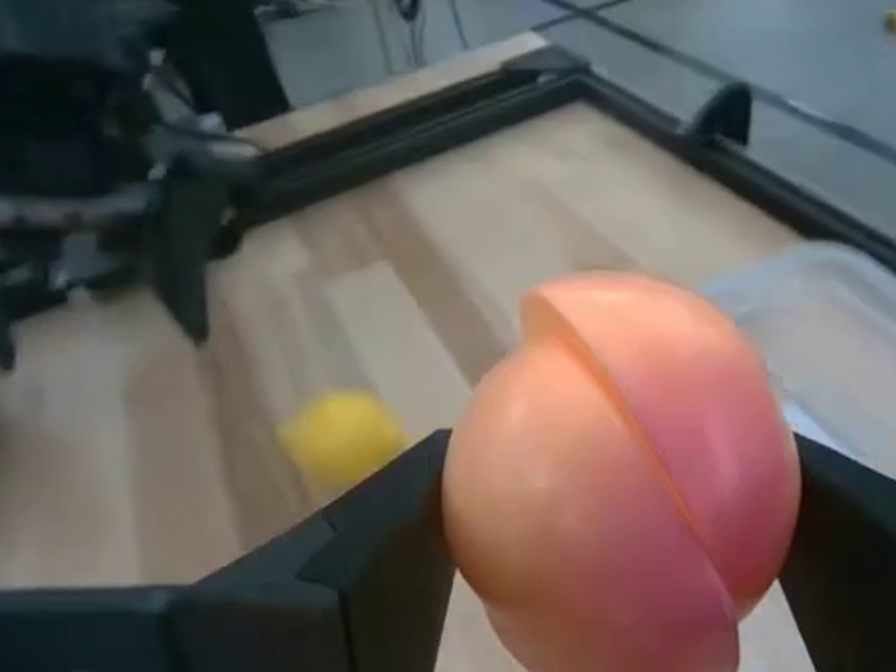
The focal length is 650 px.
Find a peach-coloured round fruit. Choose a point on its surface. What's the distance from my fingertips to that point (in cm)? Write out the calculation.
Where the fingertips would meet: at (608, 450), depth ≈ 10.9 cm
Peach-coloured round fruit: at (620, 476), depth ≈ 7.3 cm
Forward = object depth - fingertip depth = 7.3 - 10.9 = -3.6 cm
Right of the fingertips ≈ -0.2 cm
Down from the fingertips ≈ -0.3 cm
Distance = sqrt(forward^2 + right^2 + down^2) = sqrt((-3.6)^2 + (-0.2)^2 + (-0.3)^2) = 3.6 cm
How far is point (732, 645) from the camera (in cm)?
7.7
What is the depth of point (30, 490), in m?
0.34
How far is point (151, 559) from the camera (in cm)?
29.7
